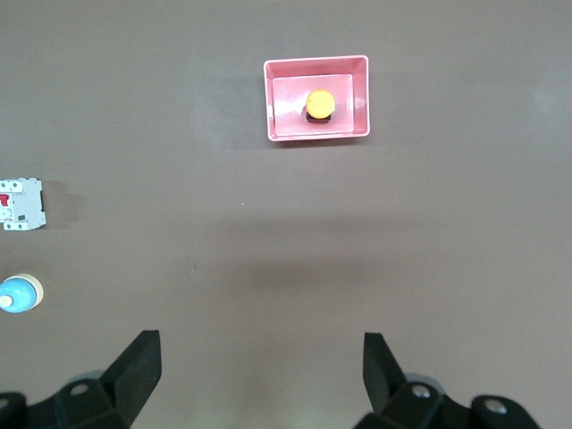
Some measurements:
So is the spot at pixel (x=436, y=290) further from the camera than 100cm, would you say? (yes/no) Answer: no
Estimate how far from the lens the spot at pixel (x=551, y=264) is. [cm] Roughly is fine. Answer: 60
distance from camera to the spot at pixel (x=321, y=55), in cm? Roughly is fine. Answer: 53
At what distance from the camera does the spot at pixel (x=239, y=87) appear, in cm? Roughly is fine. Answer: 54
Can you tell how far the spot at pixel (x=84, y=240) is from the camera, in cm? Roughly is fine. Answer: 58
